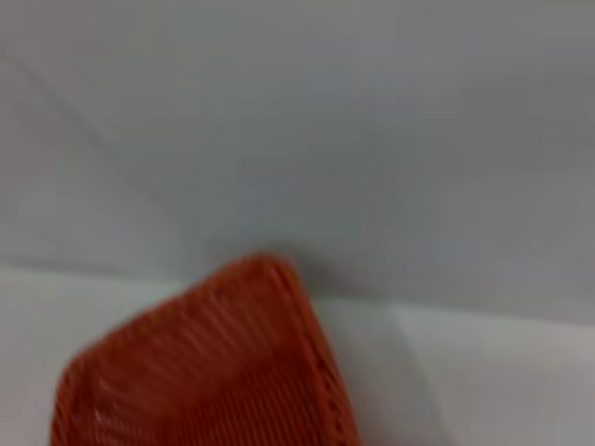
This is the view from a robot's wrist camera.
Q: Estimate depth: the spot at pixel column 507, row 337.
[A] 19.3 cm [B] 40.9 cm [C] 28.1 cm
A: B
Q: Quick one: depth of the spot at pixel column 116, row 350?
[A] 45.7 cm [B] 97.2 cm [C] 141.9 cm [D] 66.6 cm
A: A
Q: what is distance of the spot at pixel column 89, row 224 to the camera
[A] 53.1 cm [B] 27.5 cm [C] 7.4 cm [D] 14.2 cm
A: A
